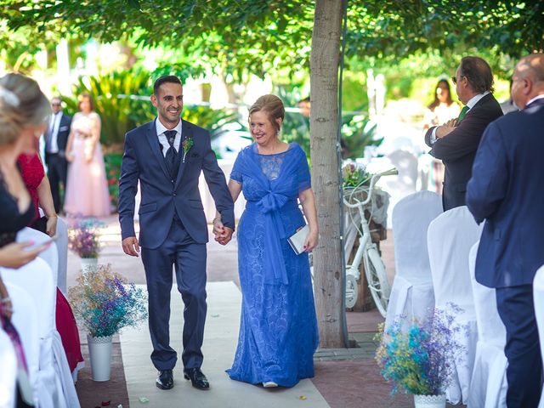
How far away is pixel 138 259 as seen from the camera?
12258 mm

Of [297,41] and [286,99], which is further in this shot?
[286,99]

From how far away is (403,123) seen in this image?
30641mm

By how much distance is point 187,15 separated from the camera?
7836 mm

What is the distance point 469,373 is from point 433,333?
27.0 inches

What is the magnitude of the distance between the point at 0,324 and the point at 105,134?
15.5m

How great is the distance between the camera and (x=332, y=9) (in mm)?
7176

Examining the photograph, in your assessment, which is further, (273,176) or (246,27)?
(246,27)

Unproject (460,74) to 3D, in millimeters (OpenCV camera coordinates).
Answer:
(1327, -913, 6539)

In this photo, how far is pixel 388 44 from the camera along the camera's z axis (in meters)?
11.2

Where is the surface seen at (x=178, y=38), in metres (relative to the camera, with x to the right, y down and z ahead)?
(-0.91, -1.60, 8.98)

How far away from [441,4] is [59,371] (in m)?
5.60

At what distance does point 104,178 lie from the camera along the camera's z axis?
57.0 feet

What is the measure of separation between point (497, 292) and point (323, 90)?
112 inches

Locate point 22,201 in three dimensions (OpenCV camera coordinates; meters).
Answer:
(-1.00, -0.01, 3.72)

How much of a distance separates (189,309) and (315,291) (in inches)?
57.3

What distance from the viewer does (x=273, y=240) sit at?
20.8ft

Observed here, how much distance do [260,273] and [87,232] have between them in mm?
3945

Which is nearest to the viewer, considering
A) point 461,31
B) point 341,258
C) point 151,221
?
point 151,221

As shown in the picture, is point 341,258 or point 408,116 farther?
point 408,116

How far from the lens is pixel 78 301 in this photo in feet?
21.2

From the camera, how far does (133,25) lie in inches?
340

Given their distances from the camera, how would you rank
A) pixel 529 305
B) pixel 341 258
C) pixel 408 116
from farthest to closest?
pixel 408 116, pixel 341 258, pixel 529 305
